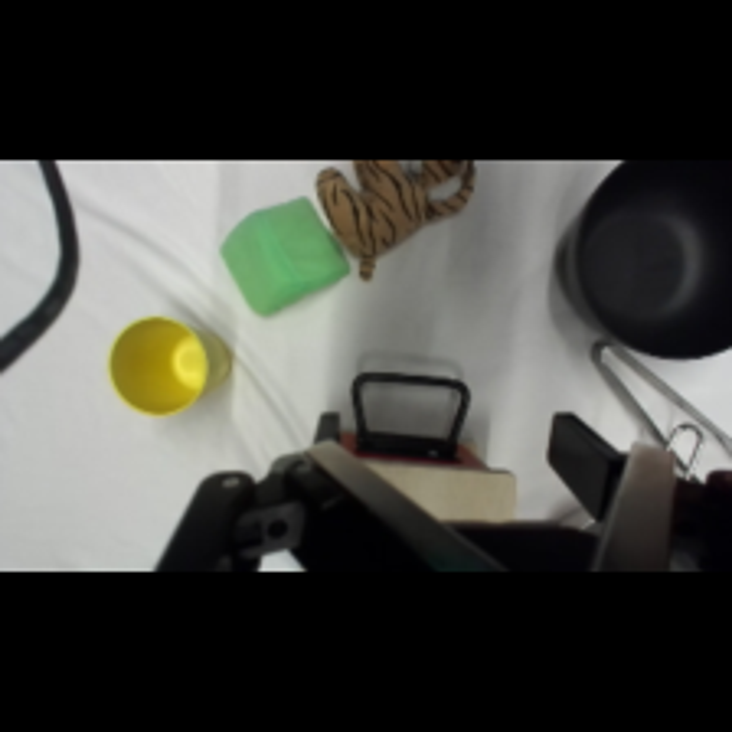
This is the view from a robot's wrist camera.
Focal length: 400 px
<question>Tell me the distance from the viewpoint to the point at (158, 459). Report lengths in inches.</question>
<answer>16.0 inches</answer>
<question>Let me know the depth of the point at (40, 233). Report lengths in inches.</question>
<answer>15.6 inches</answer>
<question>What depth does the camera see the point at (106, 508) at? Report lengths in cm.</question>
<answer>40.9 centimetres</answer>
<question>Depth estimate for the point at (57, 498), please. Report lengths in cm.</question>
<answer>40.8 centimetres</answer>
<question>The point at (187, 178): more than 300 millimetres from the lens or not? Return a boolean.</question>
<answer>true</answer>
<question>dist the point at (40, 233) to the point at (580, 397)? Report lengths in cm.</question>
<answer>56.7 centimetres</answer>
